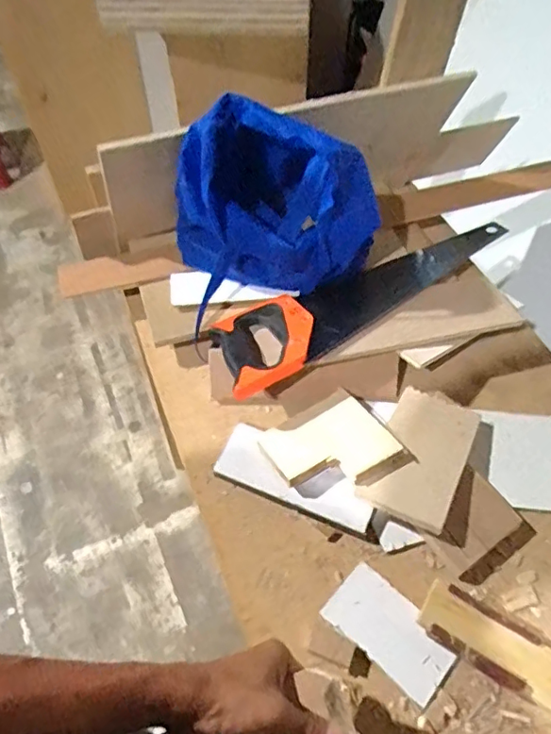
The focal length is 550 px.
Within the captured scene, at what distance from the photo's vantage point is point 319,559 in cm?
61.4

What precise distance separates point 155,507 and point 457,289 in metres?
1.01

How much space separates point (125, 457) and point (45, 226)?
91.4 centimetres

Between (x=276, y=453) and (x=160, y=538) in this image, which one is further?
(x=160, y=538)

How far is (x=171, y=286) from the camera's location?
29.06 inches

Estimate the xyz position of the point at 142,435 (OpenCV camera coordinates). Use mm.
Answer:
(-374, 193, 1555)

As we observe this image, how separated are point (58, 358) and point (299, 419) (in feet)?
4.10

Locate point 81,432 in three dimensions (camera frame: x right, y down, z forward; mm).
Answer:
(-573, 194, 1629)

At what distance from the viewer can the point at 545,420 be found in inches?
28.06

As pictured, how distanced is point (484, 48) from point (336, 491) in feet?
3.42

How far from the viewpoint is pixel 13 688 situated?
1.180ft

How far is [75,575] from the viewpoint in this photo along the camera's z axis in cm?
136.2

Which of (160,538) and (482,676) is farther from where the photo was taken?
(160,538)

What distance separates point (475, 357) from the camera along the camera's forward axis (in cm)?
77.1

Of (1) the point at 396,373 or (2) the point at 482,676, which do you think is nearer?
(2) the point at 482,676

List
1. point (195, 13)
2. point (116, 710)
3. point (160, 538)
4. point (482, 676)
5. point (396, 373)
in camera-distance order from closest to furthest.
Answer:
1. point (116, 710)
2. point (482, 676)
3. point (396, 373)
4. point (195, 13)
5. point (160, 538)

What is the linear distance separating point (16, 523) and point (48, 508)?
84 mm

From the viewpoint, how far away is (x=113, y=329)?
1.77 metres

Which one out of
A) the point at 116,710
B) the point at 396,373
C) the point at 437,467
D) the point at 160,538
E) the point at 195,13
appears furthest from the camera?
the point at 160,538

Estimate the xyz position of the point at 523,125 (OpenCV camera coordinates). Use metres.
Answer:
(0.509, -0.497, 1.132)

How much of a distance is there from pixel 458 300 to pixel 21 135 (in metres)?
1.73

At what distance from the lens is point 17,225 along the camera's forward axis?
187.3 centimetres

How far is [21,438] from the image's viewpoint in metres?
1.56
